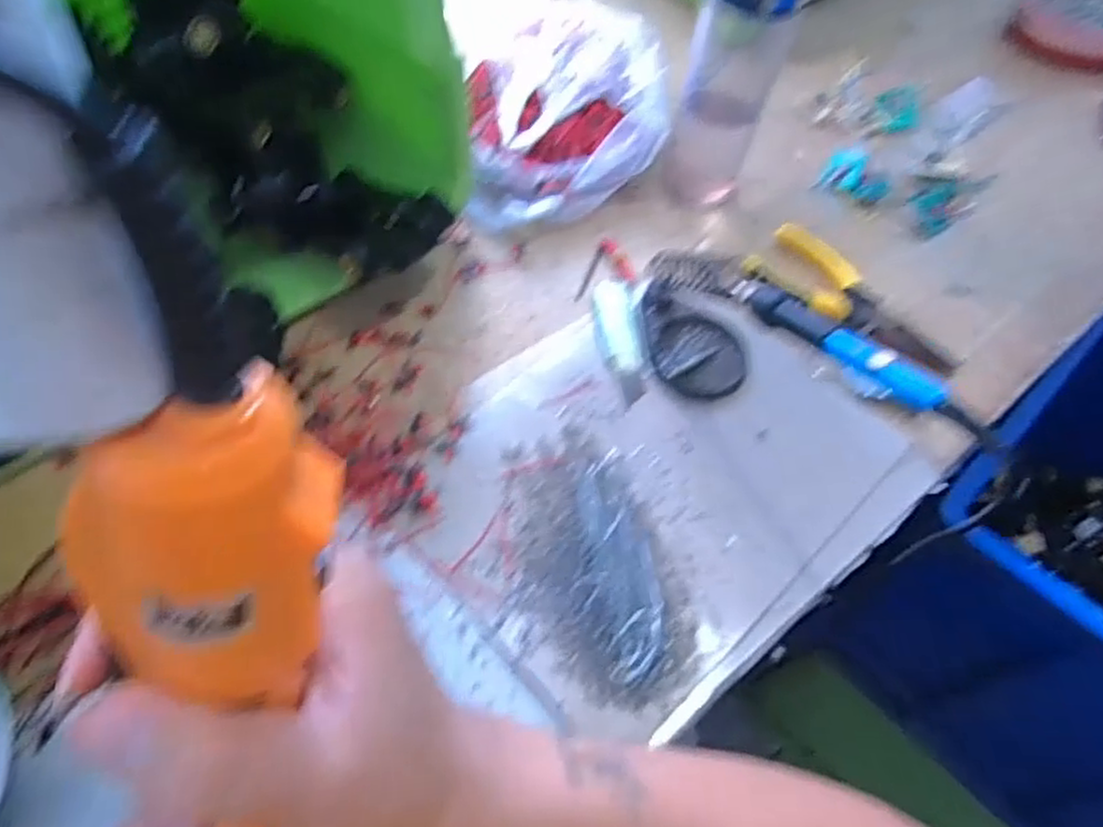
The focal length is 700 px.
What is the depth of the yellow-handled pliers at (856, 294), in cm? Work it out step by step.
Opposite edges: (781, 225), (947, 378)
True size across the view ≈ 16.8 cm
Size in the image = √((947 − 781)² + (378 − 225)²) = 226 px
Depth = focal length × true size ÷ size in the image = 700 × 16.8 ÷ 226 = 52.0 cm
